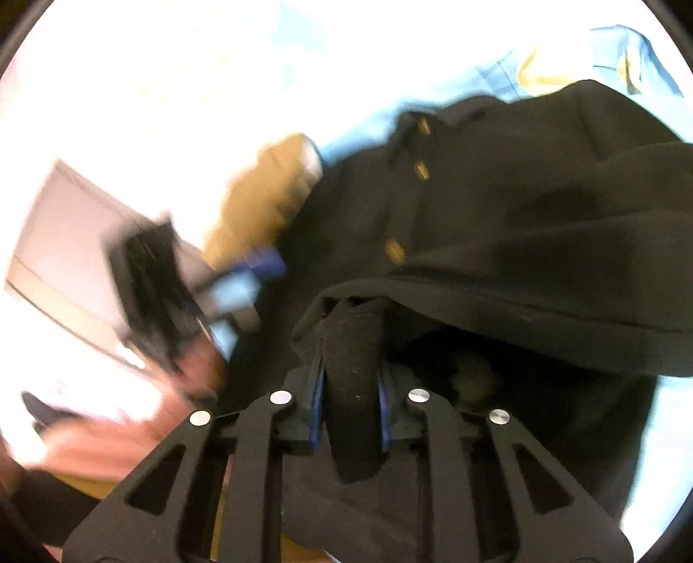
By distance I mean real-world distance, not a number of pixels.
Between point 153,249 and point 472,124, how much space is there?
12.94 inches

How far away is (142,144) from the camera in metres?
0.636

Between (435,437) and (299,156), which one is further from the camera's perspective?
(299,156)

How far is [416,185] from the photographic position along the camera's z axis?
0.247m

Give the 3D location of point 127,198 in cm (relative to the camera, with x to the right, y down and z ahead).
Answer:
(-128.6, -49.0, 113.8)

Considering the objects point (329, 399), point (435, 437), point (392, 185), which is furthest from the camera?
point (392, 185)

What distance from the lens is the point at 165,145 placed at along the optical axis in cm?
62.4

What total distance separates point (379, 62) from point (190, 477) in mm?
454

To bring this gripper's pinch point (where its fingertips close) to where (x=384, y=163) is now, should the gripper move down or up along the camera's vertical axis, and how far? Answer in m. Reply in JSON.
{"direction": "up", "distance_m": 0.181}

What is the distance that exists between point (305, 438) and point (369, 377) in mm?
35

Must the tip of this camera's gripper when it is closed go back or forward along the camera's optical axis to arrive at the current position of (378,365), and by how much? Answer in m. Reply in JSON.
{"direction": "back", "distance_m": 0.030}

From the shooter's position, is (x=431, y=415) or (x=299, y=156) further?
(x=299, y=156)

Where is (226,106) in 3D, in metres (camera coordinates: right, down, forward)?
(-0.258, -0.382, 0.451)

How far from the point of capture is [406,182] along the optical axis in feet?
0.860

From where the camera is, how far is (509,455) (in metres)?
0.051

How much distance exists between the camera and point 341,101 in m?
0.388

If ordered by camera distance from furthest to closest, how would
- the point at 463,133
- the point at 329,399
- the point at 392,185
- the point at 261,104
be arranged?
1. the point at 261,104
2. the point at 392,185
3. the point at 463,133
4. the point at 329,399

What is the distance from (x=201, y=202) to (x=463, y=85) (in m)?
1.035

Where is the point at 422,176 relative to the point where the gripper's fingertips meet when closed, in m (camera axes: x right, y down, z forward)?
(0.075, -0.141, 0.114)

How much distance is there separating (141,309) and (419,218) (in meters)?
0.259

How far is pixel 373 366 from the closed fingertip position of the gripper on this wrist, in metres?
0.033

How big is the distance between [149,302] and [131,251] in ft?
0.160

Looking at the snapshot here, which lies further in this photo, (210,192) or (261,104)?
(210,192)

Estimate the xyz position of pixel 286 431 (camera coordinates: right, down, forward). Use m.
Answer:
(-0.018, 0.044, 0.070)

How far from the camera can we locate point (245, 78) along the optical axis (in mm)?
366

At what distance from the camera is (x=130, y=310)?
18.1cm

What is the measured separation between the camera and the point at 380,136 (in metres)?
0.392
